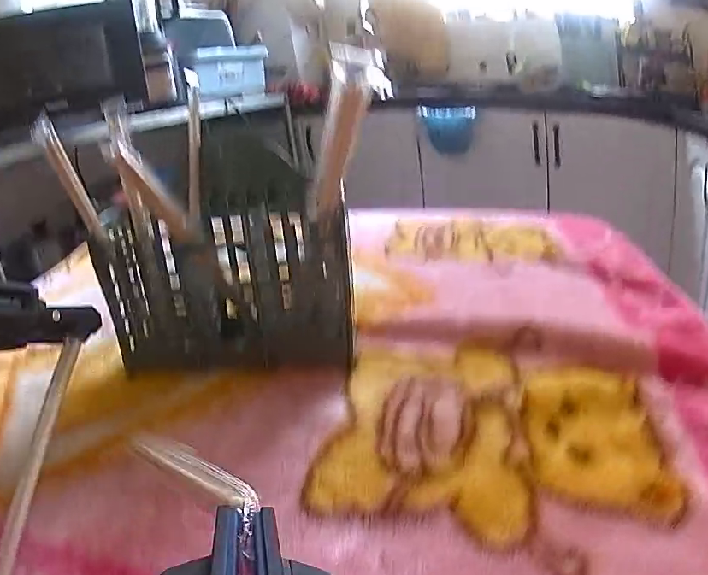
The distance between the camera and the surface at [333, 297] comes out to 33.8cm.
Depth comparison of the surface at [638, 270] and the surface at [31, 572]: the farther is the surface at [638, 270].
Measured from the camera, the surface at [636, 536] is 19.8cm away.
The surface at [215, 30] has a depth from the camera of 164.5cm.
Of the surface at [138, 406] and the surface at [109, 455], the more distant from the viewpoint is the surface at [138, 406].
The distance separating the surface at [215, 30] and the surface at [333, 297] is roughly 165.7cm.
